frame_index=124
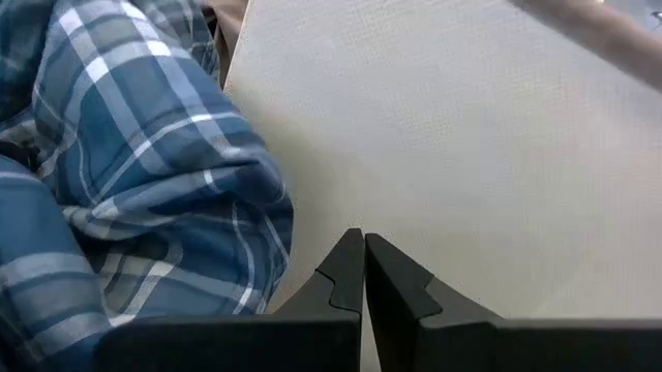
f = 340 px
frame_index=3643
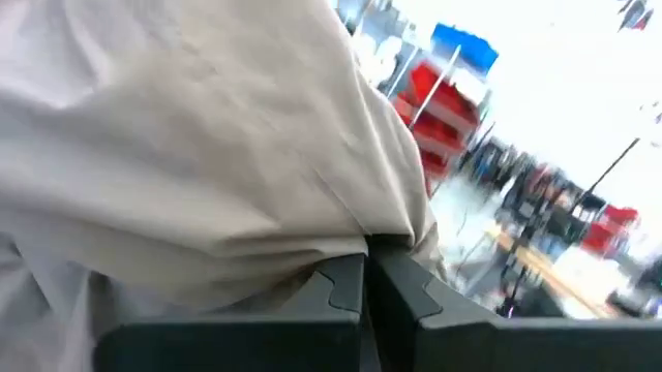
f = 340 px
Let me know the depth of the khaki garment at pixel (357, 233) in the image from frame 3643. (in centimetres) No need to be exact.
9 cm
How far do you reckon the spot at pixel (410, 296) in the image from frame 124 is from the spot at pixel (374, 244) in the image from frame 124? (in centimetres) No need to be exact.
3 cm
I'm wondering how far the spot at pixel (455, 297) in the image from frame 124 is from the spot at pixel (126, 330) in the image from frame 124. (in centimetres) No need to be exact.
6 cm
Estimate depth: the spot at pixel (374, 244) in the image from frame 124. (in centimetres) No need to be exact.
9 cm
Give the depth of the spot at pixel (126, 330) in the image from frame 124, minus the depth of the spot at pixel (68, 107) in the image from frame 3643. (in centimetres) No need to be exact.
-5 cm
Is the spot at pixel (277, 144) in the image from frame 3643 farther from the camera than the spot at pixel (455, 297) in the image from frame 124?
yes
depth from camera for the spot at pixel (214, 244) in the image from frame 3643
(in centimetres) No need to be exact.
9 cm
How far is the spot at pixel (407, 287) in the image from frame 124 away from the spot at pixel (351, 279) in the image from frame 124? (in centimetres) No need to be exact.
1 cm
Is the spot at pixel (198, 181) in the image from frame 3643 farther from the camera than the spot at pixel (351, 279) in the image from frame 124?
yes
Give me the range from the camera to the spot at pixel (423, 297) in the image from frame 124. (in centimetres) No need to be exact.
6 cm
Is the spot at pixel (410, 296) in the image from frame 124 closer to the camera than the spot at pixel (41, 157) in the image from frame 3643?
yes
